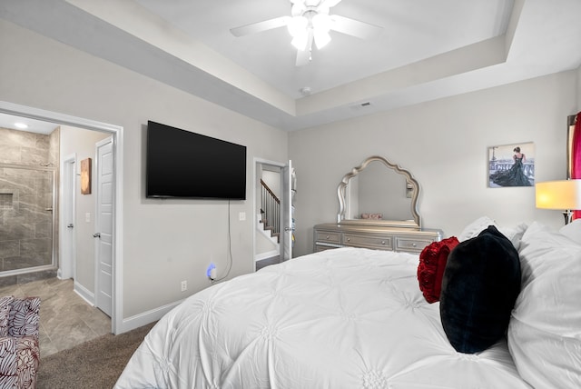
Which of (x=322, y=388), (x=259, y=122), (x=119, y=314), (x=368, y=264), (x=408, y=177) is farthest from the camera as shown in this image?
(x=259, y=122)

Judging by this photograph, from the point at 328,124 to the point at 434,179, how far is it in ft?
5.88

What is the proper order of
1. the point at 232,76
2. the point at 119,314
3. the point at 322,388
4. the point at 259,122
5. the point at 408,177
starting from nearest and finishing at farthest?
the point at 322,388 → the point at 119,314 → the point at 232,76 → the point at 408,177 → the point at 259,122

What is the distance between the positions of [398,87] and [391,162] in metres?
1.01

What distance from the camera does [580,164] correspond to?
7.45 feet

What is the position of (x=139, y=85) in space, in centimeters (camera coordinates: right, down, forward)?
(-155, -111, 263)

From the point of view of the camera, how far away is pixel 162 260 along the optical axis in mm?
2797

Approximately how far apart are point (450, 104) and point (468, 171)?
0.86 metres

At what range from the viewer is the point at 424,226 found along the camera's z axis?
3.34m

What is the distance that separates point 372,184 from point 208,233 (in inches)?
93.3

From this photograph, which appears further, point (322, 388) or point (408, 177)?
point (408, 177)

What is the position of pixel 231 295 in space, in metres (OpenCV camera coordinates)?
(-0.31, 0.52, 1.33)

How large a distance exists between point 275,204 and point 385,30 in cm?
488

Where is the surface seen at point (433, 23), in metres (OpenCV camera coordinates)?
(1.25, -1.49, 2.24)

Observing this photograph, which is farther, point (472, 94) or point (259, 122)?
point (259, 122)

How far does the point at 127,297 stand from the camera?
2.51 m

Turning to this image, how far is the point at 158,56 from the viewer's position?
2.33 m

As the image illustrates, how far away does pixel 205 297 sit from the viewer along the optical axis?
4.40 ft

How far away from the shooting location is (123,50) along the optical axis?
2.23 meters

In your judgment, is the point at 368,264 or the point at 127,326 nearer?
the point at 368,264

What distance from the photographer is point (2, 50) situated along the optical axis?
186 centimetres

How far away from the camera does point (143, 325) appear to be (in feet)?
8.56

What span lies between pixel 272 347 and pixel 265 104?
3003mm
